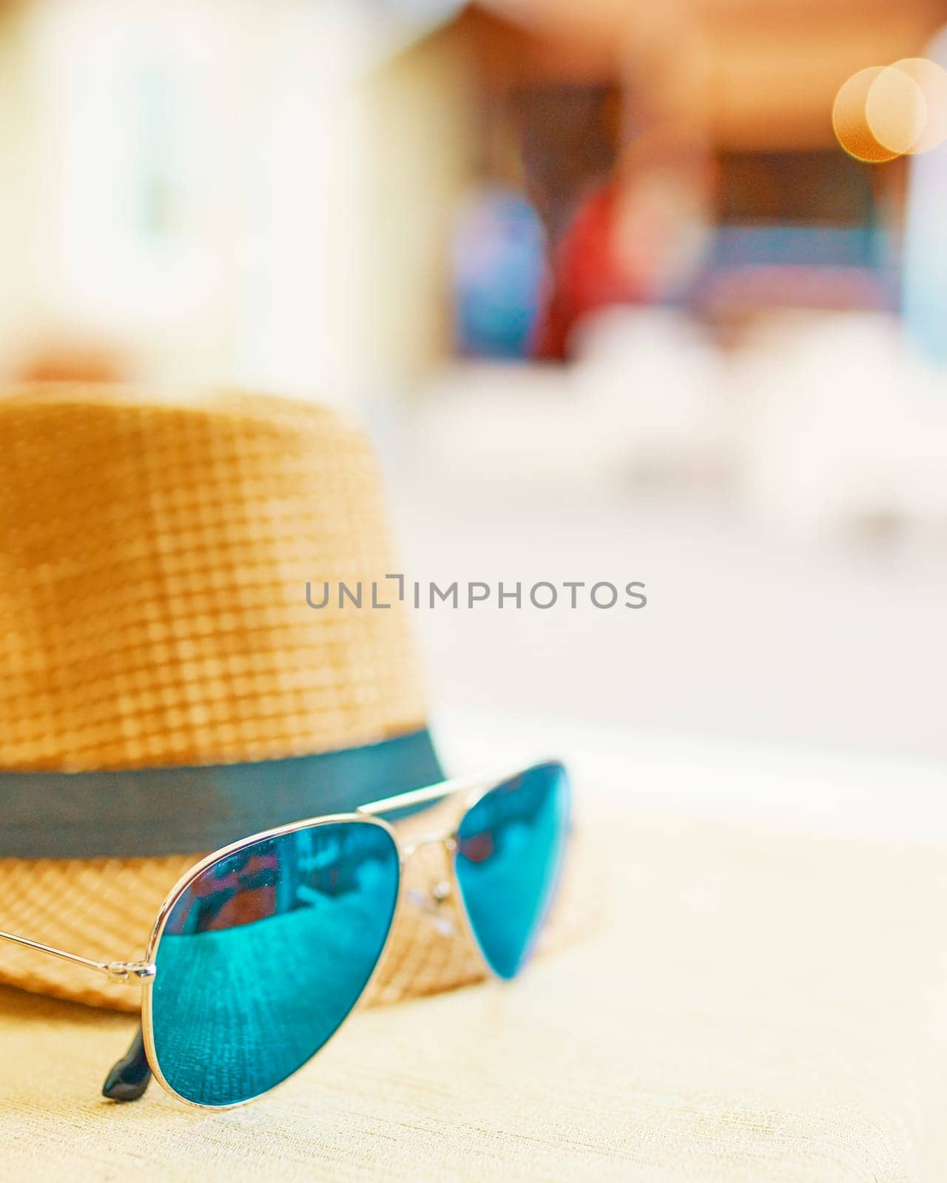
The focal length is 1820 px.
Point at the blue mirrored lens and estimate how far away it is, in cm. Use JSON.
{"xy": [270, 958], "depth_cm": 32.5}
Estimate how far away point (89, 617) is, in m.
0.333
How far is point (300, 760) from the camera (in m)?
0.332
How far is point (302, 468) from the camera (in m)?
0.337
